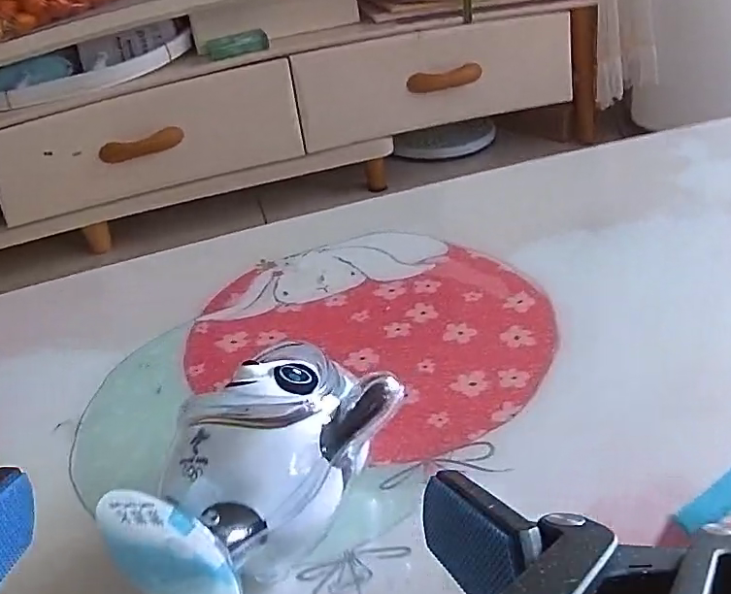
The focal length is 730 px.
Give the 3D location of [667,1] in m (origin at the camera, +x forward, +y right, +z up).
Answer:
(1.223, 0.594, 0.553)

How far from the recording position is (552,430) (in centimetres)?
21.6

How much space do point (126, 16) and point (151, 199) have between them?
31.2 cm

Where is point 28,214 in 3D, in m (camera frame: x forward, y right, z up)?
(1.111, -0.554, 0.143)

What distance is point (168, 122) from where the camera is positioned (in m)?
1.125

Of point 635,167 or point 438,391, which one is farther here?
point 635,167

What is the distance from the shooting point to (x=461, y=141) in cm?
133.0

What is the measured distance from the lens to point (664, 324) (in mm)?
251

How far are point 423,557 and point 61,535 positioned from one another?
0.348 ft

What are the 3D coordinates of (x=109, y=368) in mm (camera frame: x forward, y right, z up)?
(262, -96, -27)

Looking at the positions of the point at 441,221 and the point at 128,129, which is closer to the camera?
the point at 441,221

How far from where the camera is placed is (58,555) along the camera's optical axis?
188 millimetres

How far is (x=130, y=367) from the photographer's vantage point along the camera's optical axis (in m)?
0.261

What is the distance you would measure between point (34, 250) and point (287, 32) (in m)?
0.591

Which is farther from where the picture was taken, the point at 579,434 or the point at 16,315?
the point at 16,315

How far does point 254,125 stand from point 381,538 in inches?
41.91

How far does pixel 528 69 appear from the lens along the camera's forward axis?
1297 mm

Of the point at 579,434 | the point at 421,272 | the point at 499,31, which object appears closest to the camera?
the point at 579,434

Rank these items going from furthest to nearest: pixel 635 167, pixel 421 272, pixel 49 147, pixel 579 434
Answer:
pixel 49 147 > pixel 635 167 > pixel 421 272 > pixel 579 434

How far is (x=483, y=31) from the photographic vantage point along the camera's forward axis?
1.230 metres

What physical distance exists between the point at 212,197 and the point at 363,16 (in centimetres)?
43.0

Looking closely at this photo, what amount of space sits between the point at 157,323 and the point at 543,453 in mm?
159

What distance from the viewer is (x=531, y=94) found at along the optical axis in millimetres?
1322
